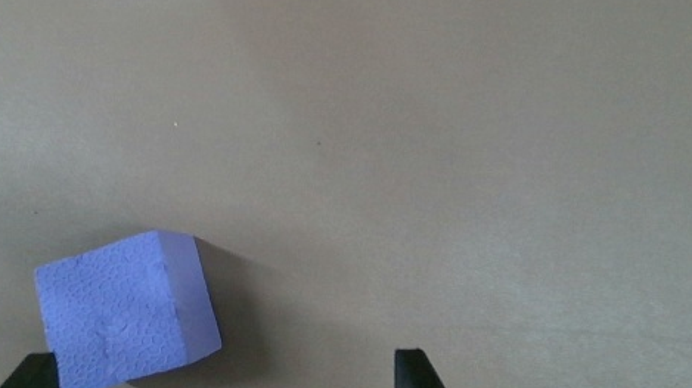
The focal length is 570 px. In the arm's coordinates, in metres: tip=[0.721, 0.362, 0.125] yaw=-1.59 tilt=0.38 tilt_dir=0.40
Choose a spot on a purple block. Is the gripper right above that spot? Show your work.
Purple block: at (126, 310)
Going straight down, the gripper lands at: (283, 326)
Gap right in the picture: about -0.058 m
Gap up in the picture: about 0.011 m
Picture right, in the arm's axes = (cos(yaw), sin(yaw)) = (cos(-1.59), sin(-1.59)) = (-0.019, -1.000)
Picture up, in the arm's axes = (-sin(yaw), cos(yaw)) = (1.000, -0.019)
Move = gap right * picture right + gap up * picture up = -0.058 * (-0.019, -1.000) + 0.011 * (1.000, -0.019) = (0.012, 0.058) m
New position = tip + move = (0.721, 0.362) + (0.012, 0.058) = (0.733, 0.420) m
Length of the move = sqrt(0.012^2 + 0.058^2) = 0.059 m
Lined up (within 0.02 m)? 0.059 >= 0.02, so no
